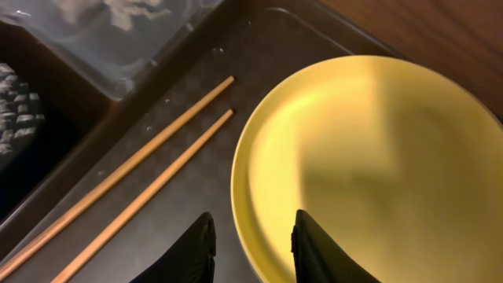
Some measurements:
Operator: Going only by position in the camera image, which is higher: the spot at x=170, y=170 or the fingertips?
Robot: the spot at x=170, y=170
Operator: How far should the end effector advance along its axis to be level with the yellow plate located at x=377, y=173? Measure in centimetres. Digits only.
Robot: 8.8
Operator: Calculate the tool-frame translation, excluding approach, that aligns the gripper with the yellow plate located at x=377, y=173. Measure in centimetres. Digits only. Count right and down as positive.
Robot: (9.3, 2.8)
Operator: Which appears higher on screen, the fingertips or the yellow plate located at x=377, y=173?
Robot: the yellow plate located at x=377, y=173
